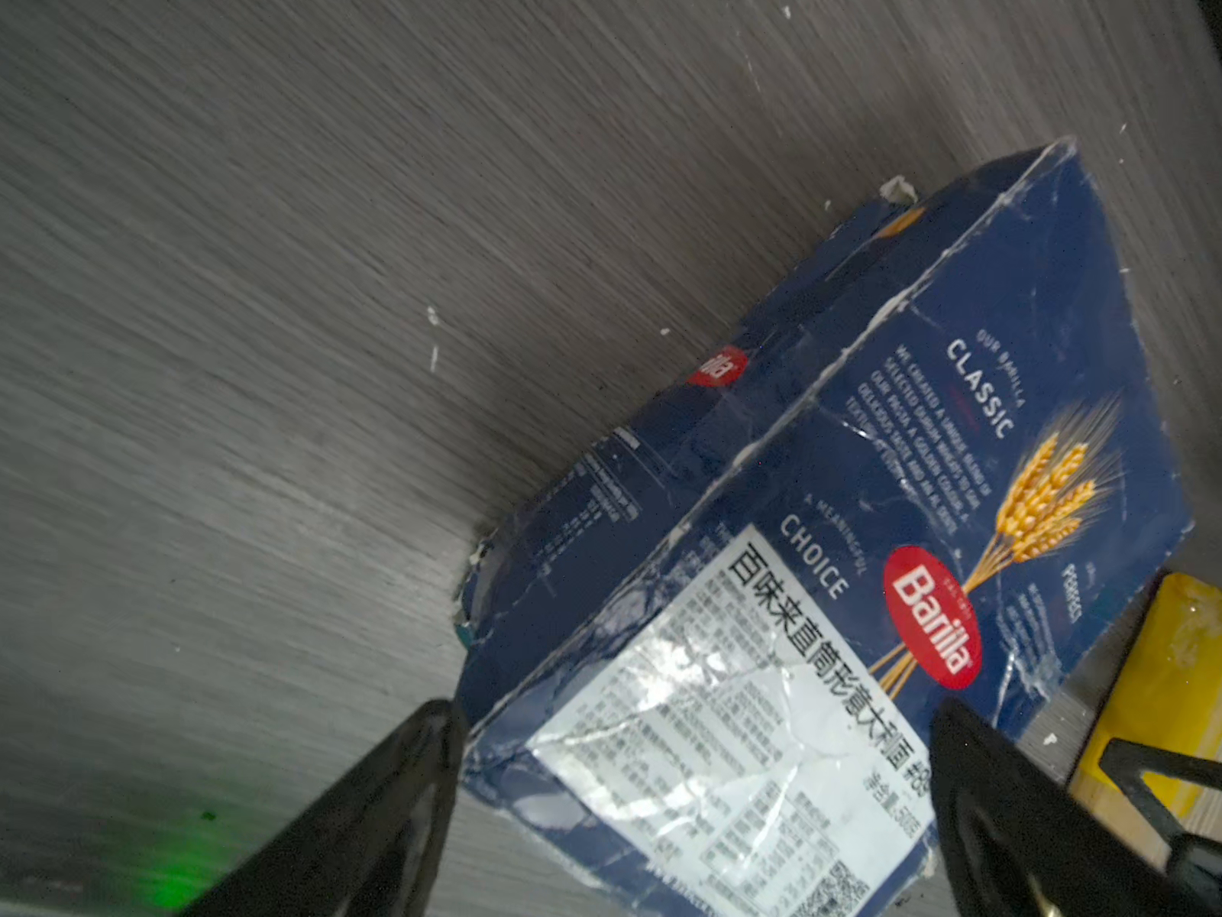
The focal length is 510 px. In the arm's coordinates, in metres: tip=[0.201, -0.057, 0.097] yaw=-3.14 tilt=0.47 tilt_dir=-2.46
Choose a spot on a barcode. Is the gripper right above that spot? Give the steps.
Barcode: pixel (839, 883)
Spot straight below the gripper: (664, 694)
Offset right in the image ≈ 0.045 m
Offset up in the image ≈ -0.058 m
Image right, in the arm's axes = (cos(yaw), sin(yaw)) = (cos(-3.14), sin(-3.14)) = (-1.000, -0.002)
Image up, in the arm's axes = (-sin(yaw), cos(yaw)) = (0.002, -1.000)
Move = offset right × image right + offset up × image up = 0.045 × (-1.000, -0.002) + (-0.058) × (0.002, -1.000) = (-0.045, 0.058) m
Target = tip + move = (0.201, -0.057) + (-0.045, 0.058) = (0.156, 0.001) m
Distance to move = √((-0.045)² + 0.058²) = 0.073 m
Lined up (within 0.02 m)? 0.073 ≥ 0.02, so no
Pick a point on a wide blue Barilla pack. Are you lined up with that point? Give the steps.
Wide blue Barilla pack: pixel (864, 529)
Spot straight below the gripper: (664, 694)
Offset right in the image ≈ 0.049 m
Offset up in the image ≈ 0.027 m
Image right, in the arm's axes = (cos(yaw), sin(yaw)) = (cos(-3.14), sin(-3.14)) = (-1.000, -0.002)
Image up, in the arm's axes = (-sin(yaw), cos(yaw)) = (0.002, -1.000)
Move = offset right × image right + offset up × image up = 0.049 × (-1.000, -0.002) + 0.027 × (0.002, -1.000) = (-0.049, -0.027) m
Target = tip + move = (0.201, -0.057) + (-0.049, -0.027) = (0.152, -0.084) m
Distance to move = √((-0.049)² + (-0.027)²) = 0.056 m
Lined up (within 0.02 m)? 0.056 ≥ 0.02, so no
